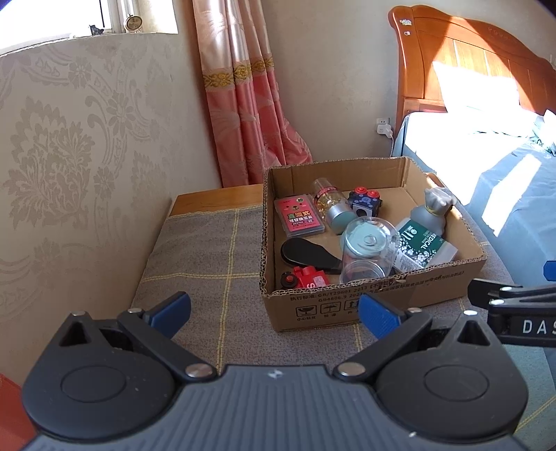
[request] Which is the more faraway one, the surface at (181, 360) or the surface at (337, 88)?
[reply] the surface at (337, 88)
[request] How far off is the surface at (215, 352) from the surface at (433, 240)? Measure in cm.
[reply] around 29 centimeters
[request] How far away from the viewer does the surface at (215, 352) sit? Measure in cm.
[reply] around 27 centimeters
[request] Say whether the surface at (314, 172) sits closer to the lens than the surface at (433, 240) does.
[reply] no
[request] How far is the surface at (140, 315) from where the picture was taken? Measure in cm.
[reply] around 9 centimeters
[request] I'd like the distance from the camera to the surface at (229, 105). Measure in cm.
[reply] around 77 centimeters
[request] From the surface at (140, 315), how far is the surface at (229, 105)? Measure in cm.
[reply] around 82 centimeters
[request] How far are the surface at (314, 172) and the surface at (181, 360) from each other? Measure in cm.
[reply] around 40 centimeters
